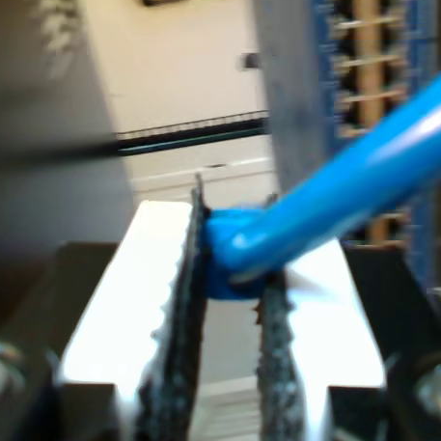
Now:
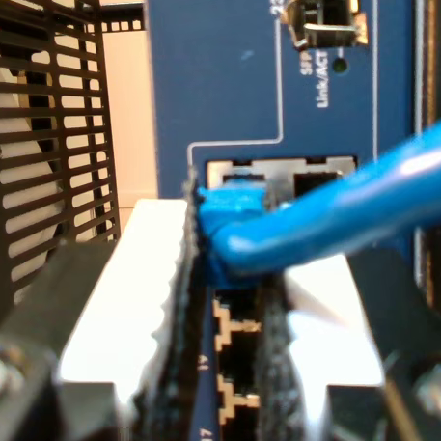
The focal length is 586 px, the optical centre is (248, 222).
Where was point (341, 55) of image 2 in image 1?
out of view
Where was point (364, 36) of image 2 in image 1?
out of view
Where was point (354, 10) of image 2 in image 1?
out of view
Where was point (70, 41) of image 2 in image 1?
out of view
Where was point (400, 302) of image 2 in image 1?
on the gripper
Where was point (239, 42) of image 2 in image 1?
out of view
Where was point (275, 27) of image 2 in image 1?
out of view
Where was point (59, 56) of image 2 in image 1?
out of view
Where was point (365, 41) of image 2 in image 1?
out of view
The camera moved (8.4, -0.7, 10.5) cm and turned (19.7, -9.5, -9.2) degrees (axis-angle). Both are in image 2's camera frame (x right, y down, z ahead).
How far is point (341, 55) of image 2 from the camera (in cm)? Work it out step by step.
Match in image 1: out of view, so can't triangulate
Depth ≈ 10.2 cm
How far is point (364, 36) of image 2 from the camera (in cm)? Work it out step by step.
Match in image 1: out of view, so can't triangulate
Depth ≈ 10.1 cm
